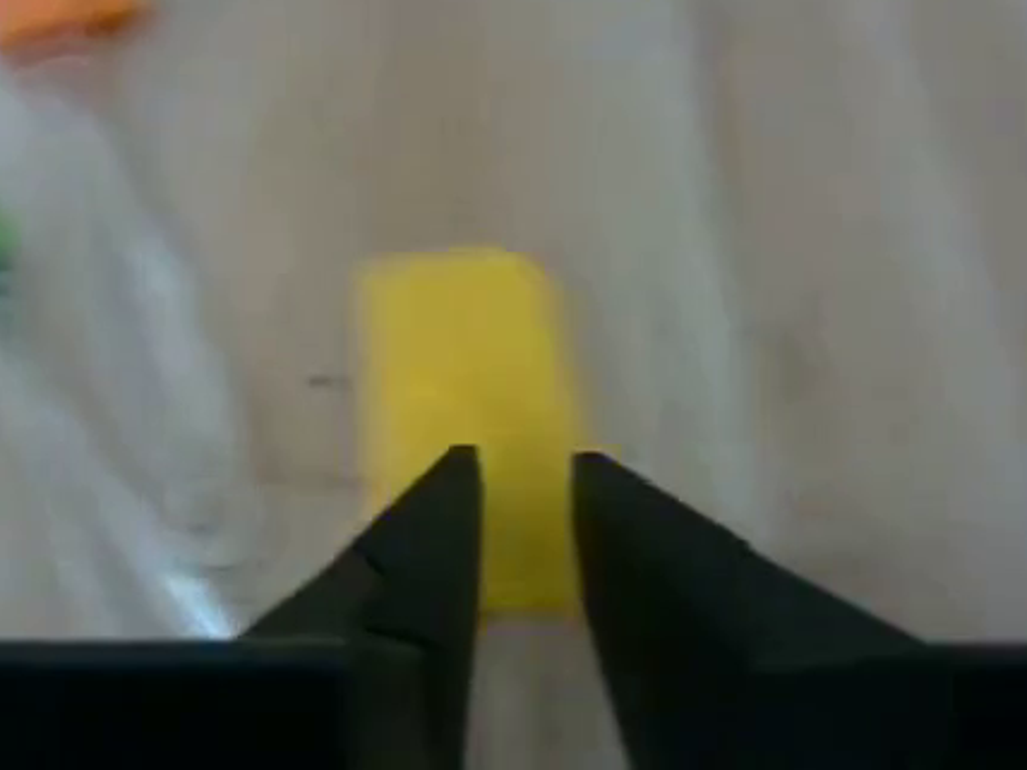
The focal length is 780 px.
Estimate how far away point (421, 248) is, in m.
0.135
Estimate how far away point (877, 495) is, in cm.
11.3
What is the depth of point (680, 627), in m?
0.068
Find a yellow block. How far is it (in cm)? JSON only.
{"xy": [509, 579], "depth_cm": 10.6}
